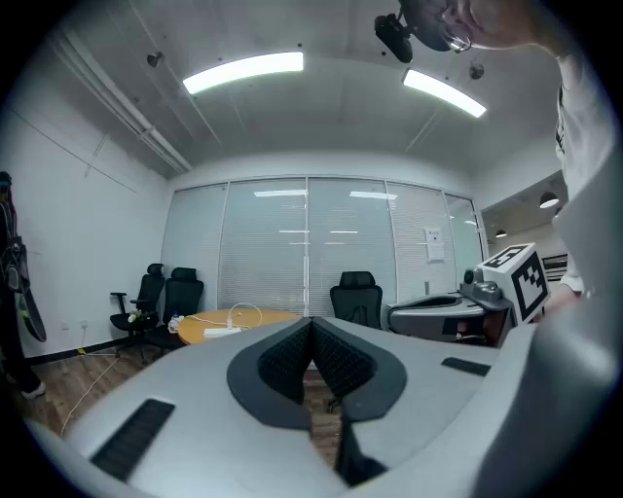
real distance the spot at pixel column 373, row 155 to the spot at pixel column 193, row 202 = 2.7 meters
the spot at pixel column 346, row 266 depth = 1.6 meters
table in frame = yes
